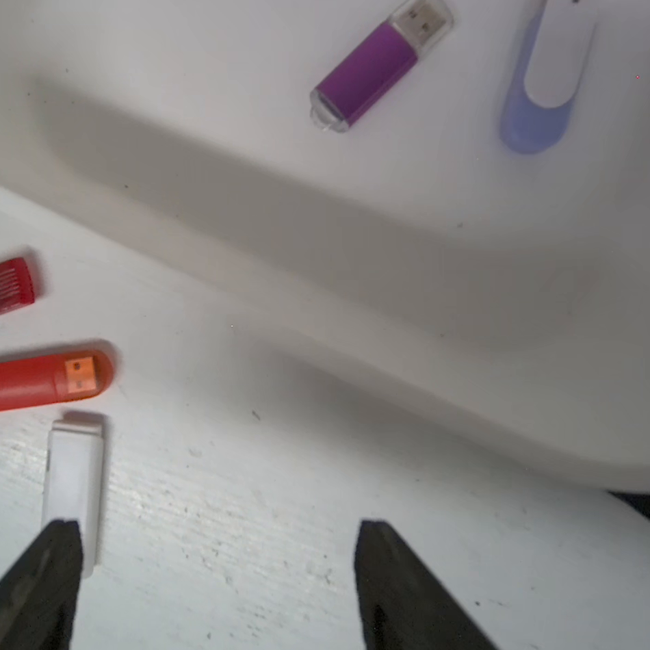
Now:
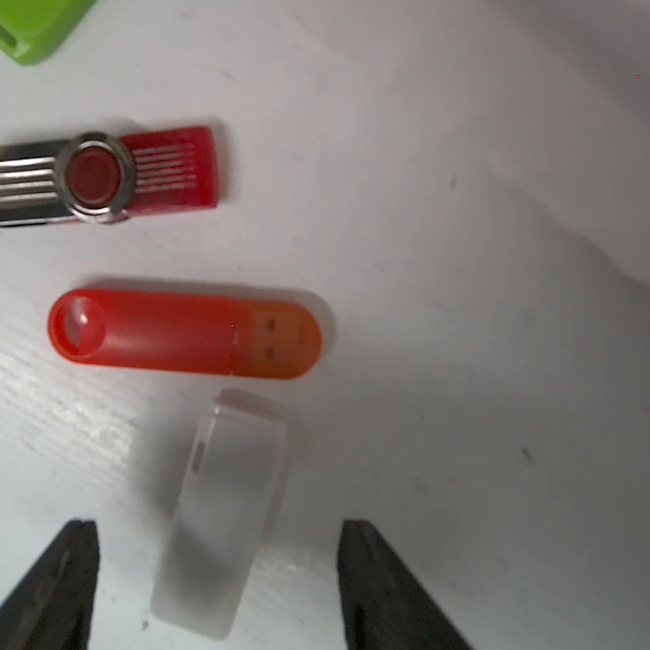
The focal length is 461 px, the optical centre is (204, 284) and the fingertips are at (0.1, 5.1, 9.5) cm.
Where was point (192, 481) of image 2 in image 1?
[48, 476]
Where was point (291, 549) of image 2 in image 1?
[123, 510]
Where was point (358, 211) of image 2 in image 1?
[120, 284]
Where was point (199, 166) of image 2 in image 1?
[20, 280]
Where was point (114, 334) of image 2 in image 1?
out of view
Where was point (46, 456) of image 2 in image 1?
out of view
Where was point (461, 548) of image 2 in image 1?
[228, 486]
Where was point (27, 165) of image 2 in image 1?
out of view
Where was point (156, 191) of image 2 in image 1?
out of view
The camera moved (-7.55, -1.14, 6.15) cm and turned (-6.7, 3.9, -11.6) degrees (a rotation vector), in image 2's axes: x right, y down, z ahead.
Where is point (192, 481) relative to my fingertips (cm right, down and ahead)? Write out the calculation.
Match in image 1: (48, 476)
Lens distortion: small
Without the rotation = (48, 476) rotated by (6.7, -3.9, 11.6) degrees = (-11, 383)
Parallax in x = -11 - 192 = -203 px
Pixels from centre = -11 - 204 = -215 px
Depth = (focal length * move right - pixels from centre * move ahead) / parallax = (461 * (-7.55) - (-215) * 6.15) / (-203) = (-3480.55 - (-1322.25)) / (-203) = -2158.3 / (-203) = 10.6 cm
Right of the camera: about -0.3 cm
Down from the camera: about 4.2 cm
Offset = (right, down, depth) - fingertips = (-0.3, 4.2, 10.6) - (0.1, 5.1, 9.5) = (-0.4, -0.9, 1.1) cm
Between the fingers? maybe
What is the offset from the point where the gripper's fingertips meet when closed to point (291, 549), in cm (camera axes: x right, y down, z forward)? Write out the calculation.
Match in image 1: (123, 510)
Lens distortion: small
Without the rotation = (123, 510) rotated by (6.7, -3.9, 11.6) degrees = (57, 427)
Parallax in x = 57 - 291 = -234 px
Pixels from centre = 57 - 204 = -147 px
Depth = (focal length * move right - pixels from centre * move ahead) / parallax = (461 * (-7.55) - (-147) * 6.15) / (-234) = (-3480.55 - (-904.05)) / (-234) = -2576.5 / (-234) = 11.0 cm
Right of the camera: about 2.1 cm
Down from the camera: about 5.9 cm
Offset = (right, down, depth) - fingertips = (2.1, 5.9, 11.0) - (0.1, 5.1, 9.5) = (2.0, 0.8, 1.5) cm
Between the fingers? maybe
